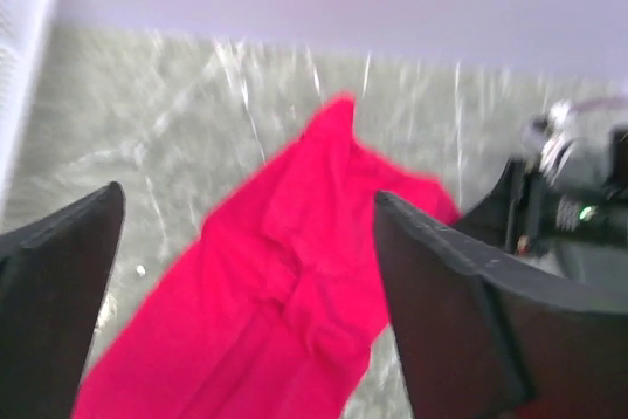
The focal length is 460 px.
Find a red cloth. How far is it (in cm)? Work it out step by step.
Pixel: (260, 325)
Edges: (193, 246), (362, 373)
Size in pixels = √((362 - 193)² + (373 - 246)²) = 211 px
Actual size ≈ 21.3 cm
Distance from the camera = focal length × actual size / size in pixels = 460 × 21.3 / 211 = 46.4 cm
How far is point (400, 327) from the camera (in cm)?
12.0
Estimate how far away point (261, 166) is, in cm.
51.8
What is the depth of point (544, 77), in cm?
73.0
